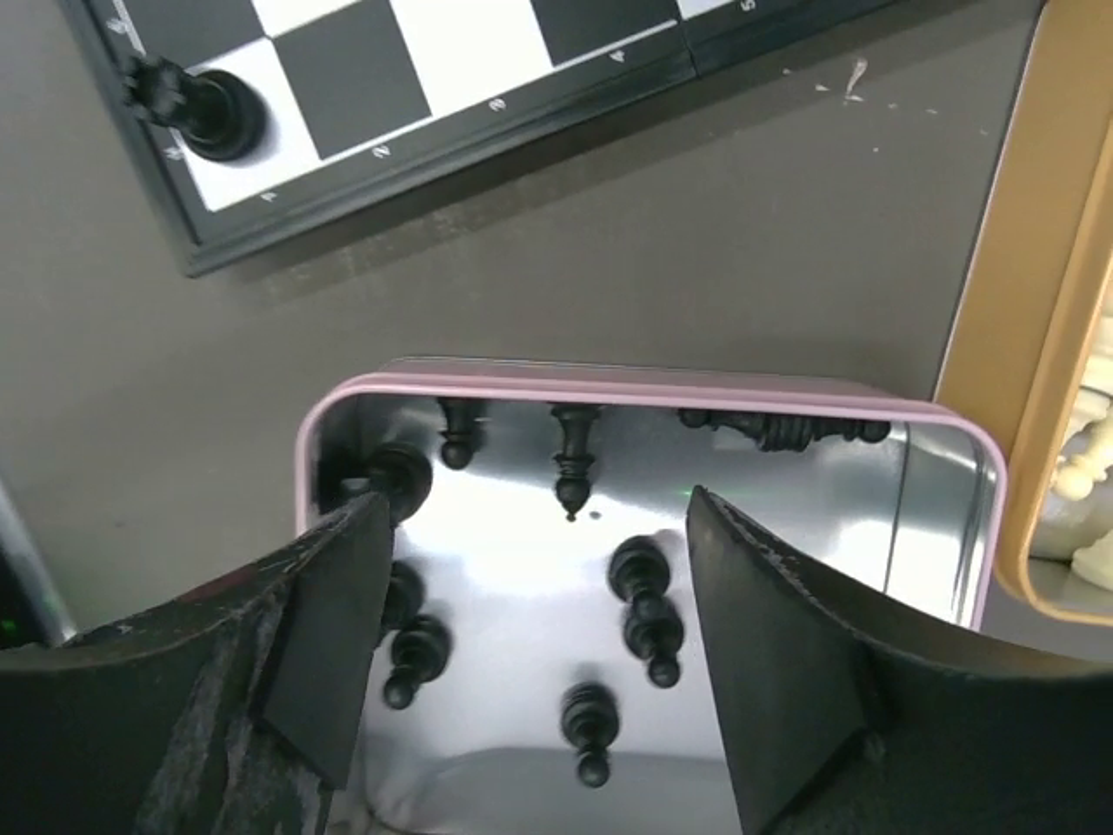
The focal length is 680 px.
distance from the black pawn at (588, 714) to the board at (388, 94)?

208 millimeters

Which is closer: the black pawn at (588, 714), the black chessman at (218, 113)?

The black chessman

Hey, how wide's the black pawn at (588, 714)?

18 millimeters

